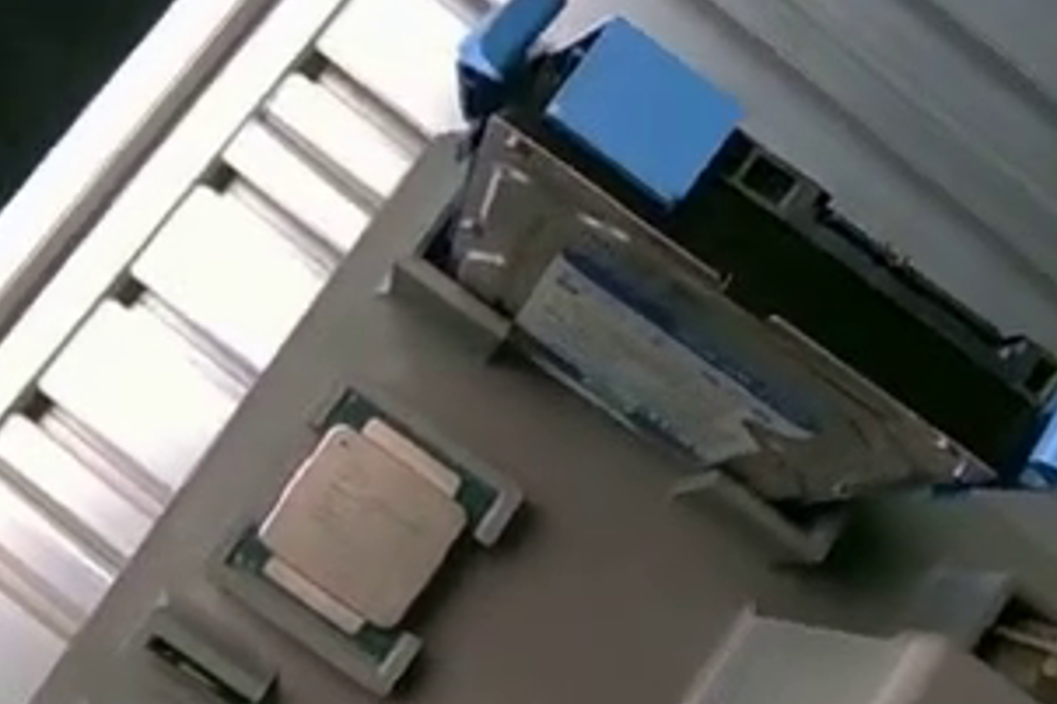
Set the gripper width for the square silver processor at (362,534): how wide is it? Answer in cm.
4.4

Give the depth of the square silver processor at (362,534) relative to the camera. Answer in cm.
35.3

